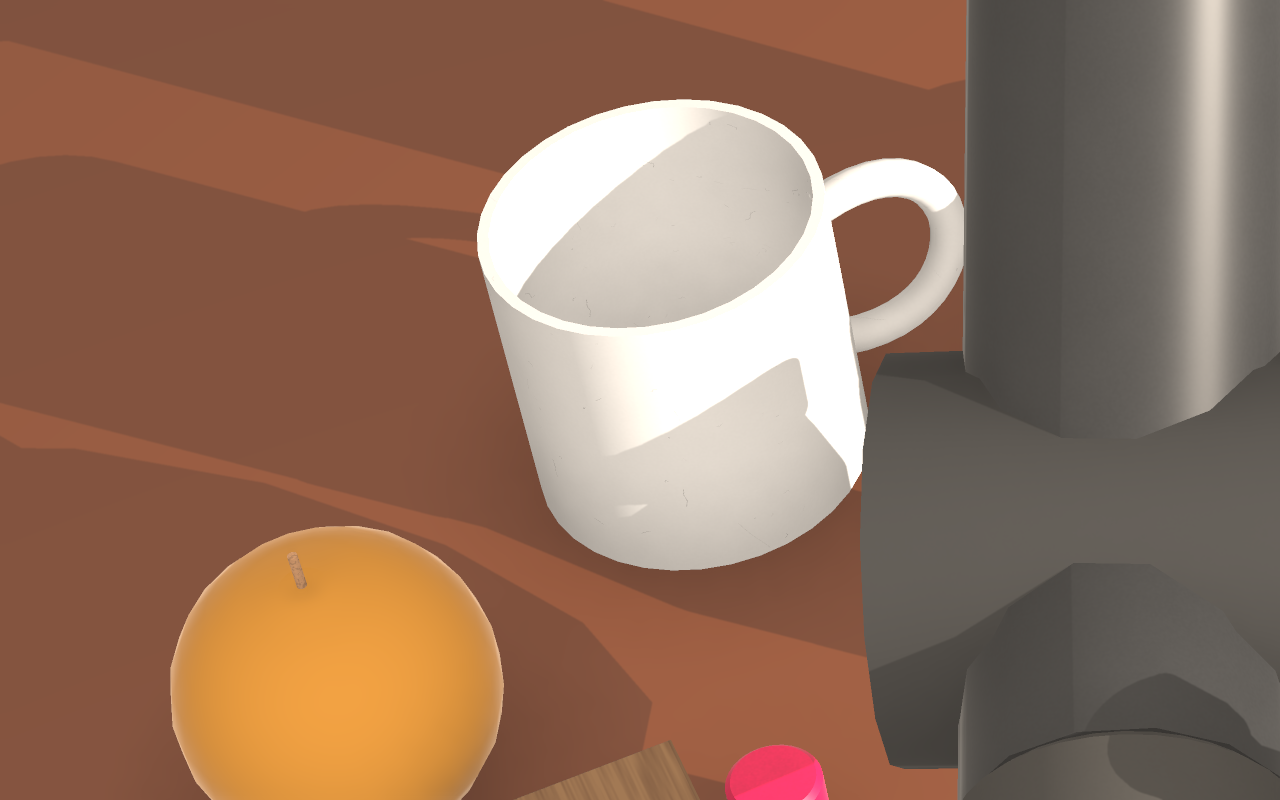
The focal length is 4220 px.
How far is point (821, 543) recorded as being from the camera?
3.563ft

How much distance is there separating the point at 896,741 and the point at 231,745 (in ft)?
0.62

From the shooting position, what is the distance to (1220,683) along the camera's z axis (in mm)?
835

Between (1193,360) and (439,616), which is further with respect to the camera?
(439,616)

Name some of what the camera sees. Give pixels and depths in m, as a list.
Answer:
- mug (722, 384): 1.045 m

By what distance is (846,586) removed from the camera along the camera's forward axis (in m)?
1.07

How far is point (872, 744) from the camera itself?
1034 mm

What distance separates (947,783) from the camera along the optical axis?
1.02m

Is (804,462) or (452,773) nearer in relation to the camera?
(452,773)

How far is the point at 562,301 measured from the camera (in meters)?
1.12

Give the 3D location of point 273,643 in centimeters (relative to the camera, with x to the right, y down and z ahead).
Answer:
(-8.6, 5.7, 99.2)

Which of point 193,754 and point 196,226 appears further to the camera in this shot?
point 196,226

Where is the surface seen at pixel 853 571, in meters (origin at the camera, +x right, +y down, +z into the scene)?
(0.054, 0.044, 1.077)

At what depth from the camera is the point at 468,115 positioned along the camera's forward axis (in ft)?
4.06

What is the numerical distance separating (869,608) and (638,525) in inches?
8.75

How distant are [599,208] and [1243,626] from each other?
0.31 meters

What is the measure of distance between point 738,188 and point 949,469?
0.834 ft

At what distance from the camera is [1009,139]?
86.3 centimetres
